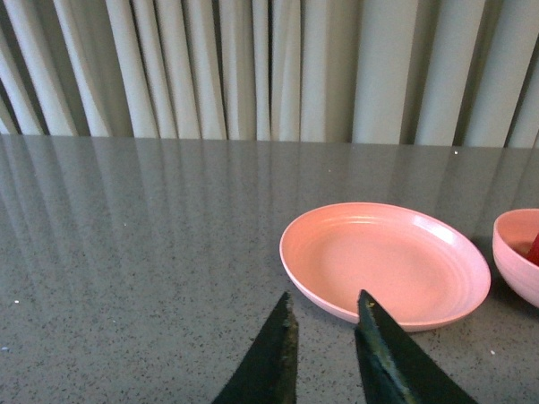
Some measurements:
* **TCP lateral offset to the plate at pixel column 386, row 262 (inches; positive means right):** 3.7
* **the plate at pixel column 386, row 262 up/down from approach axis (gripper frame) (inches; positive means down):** 5.9
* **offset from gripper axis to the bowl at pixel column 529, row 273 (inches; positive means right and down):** [7.3, 4.3]
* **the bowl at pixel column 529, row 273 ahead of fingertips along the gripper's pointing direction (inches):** 5.7
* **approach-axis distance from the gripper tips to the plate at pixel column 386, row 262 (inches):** 8.6
